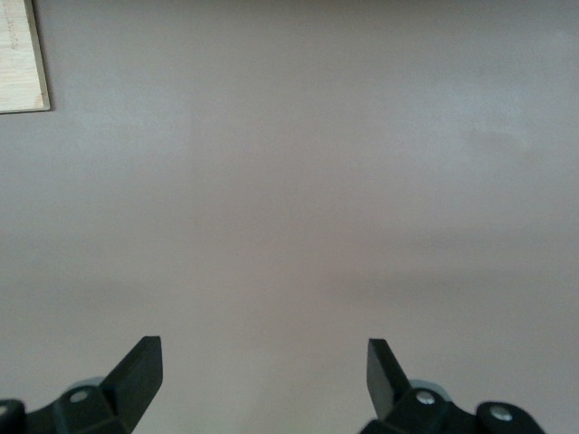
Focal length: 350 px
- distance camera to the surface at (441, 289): 25 in
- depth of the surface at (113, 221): 23 in
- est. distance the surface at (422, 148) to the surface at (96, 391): 23 in
